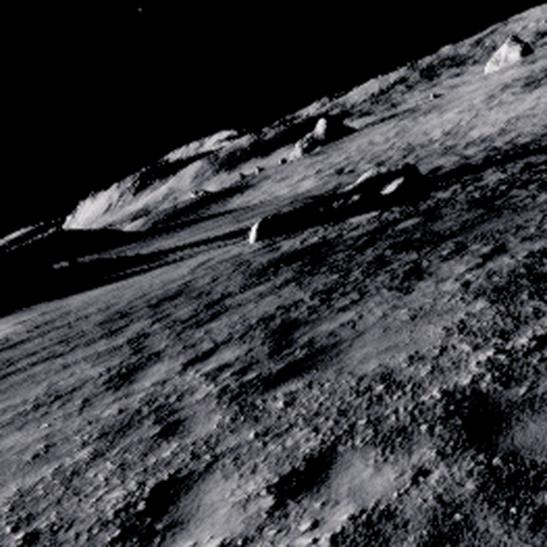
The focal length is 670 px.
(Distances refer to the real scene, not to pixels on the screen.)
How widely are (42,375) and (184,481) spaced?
6.40 m

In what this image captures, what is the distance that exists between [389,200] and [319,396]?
16370 mm

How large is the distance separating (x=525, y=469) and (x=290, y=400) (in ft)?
7.88

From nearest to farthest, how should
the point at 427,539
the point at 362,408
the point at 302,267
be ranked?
the point at 427,539, the point at 362,408, the point at 302,267

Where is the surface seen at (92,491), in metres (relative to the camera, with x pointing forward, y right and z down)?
(4.98, -1.42, 1.70)

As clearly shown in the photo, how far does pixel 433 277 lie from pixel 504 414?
455 centimetres

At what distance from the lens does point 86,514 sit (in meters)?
4.60

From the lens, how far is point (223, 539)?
3.76 m

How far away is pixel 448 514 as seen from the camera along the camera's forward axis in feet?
11.2

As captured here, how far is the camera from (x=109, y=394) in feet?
25.6

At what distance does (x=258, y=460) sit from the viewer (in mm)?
4698

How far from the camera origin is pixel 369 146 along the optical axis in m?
80.3

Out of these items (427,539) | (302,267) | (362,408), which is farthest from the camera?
(302,267)

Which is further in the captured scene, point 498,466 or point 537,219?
point 537,219

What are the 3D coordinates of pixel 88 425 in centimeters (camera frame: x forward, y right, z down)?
(678, -197, 161)

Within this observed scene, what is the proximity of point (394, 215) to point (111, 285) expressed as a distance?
9.71m

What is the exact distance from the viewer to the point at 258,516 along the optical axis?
12.8 ft

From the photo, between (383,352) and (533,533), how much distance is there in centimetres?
323

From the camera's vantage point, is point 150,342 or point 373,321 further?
point 150,342

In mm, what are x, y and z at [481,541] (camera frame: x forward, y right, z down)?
(3142, 924, 1228)

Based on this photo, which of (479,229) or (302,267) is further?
(302,267)

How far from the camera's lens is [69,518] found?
4610mm

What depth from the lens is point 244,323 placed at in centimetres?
948
